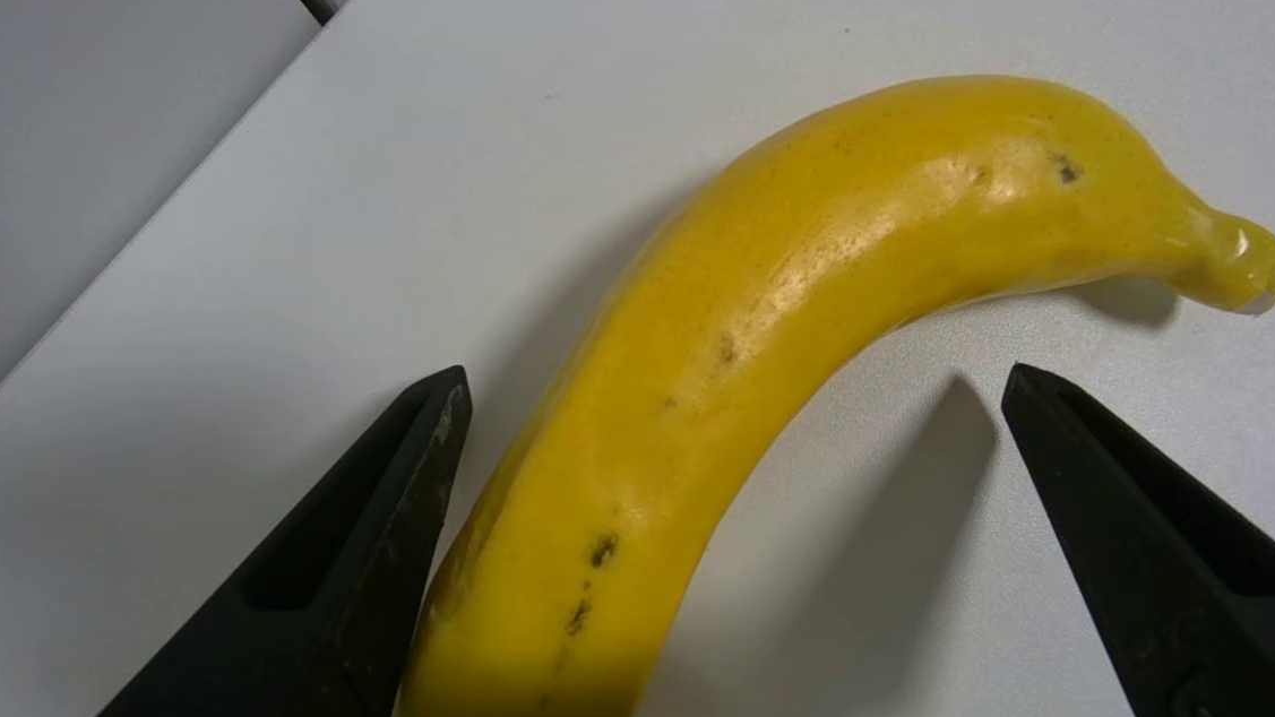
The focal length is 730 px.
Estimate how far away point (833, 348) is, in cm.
10.5
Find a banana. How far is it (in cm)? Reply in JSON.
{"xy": [683, 438], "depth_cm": 9.7}
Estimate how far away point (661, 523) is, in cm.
9.6
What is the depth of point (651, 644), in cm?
10.0
